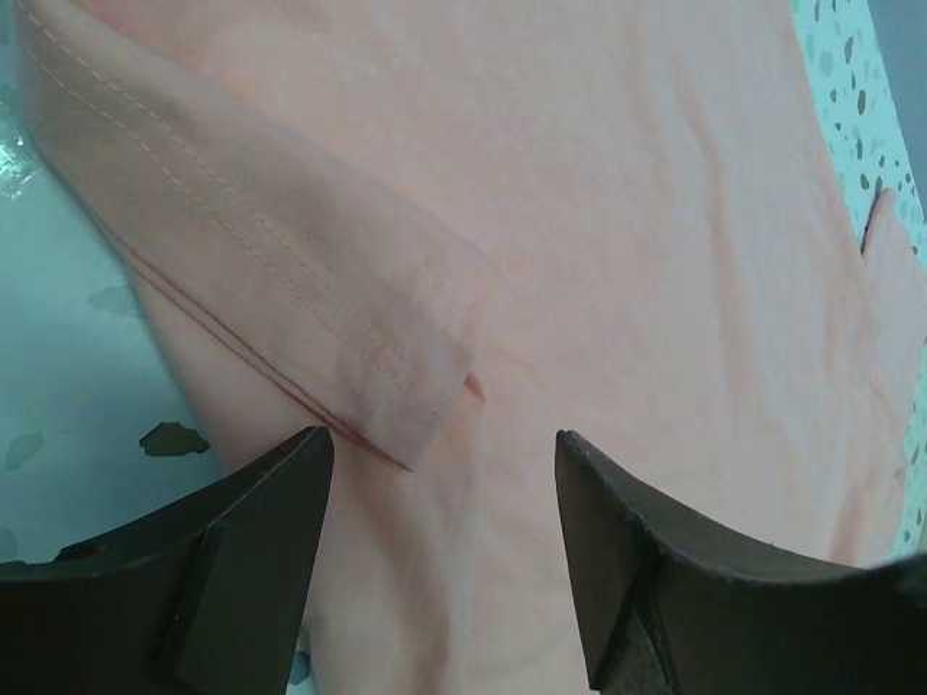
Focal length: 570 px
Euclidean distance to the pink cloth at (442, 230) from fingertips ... 0.071 m.
